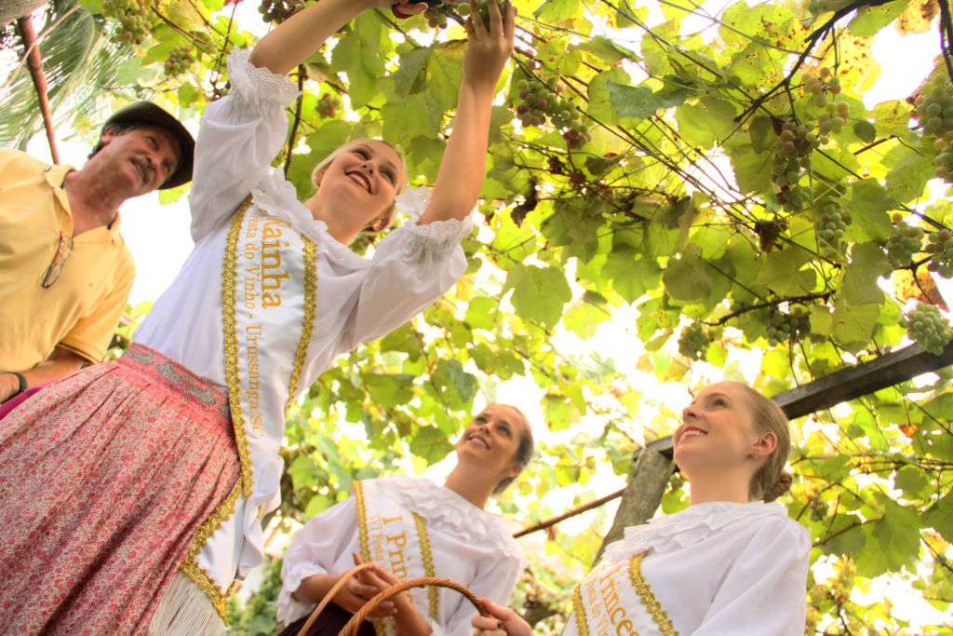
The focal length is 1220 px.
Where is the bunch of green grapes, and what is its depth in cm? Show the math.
Pixel: (792, 164)
Edge pixels: (790, 208), (795, 122)
Apparent size = √((795 - 790)² + (208 - 122)²) = 86 px
Actual size ≈ 15.5 cm
Distance from the camera = focal length · actual size / apparent size = 1220 · 15.5 / 86 = 219.9 cm
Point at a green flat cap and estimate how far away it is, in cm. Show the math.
Pixel: (167, 125)
Edge pixels: (131, 104), (191, 180)
Apparent size = √((191 - 131)² + (180 - 104)²) = 97 px
Actual size ≈ 19.0 cm
Distance from the camera = focal length · actual size / apparent size = 1220 · 19.0 / 97 = 239.0 cm
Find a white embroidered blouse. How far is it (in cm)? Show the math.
Pixel: (340, 267)
Edge pixels: (255, 564), (293, 84)
Apparent size = √((293 - 255)² + (564 - 84)²) = 482 px
Actual size ≈ 77.4 cm
Distance from the camera = focal length · actual size / apparent size = 1220 · 77.4 / 482 = 195.9 cm
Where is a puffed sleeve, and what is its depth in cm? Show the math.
Pixel: (236, 141)
Edge pixels: (196, 241), (265, 70)
Apparent size = √((265 - 196)² + (241 - 70)²) = 184 px
Actual size ≈ 30.0 cm
Distance from the camera = focal length · actual size / apparent size = 1220 · 30.0 / 184 = 198.9 cm
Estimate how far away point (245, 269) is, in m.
1.94
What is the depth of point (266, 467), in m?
1.81
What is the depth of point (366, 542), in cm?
252.9
